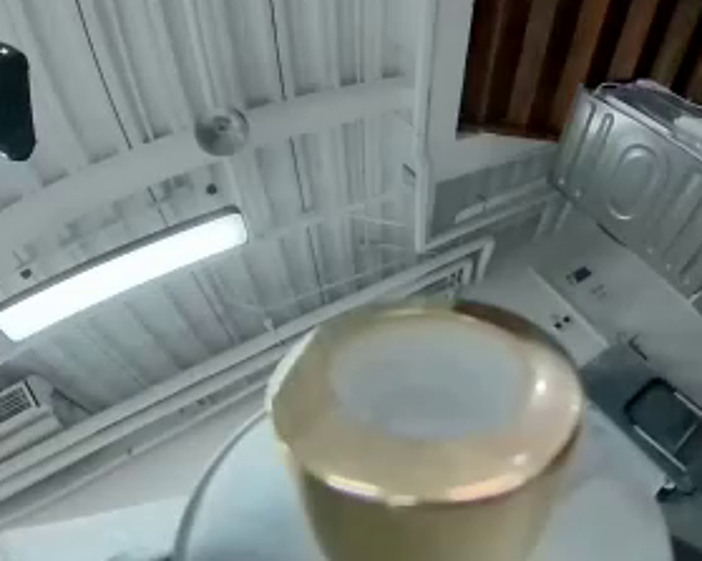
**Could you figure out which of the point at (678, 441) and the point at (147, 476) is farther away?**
the point at (147, 476)

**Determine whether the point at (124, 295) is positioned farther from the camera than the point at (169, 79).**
yes

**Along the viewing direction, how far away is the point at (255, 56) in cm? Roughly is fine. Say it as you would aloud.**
one hundred sixty centimetres

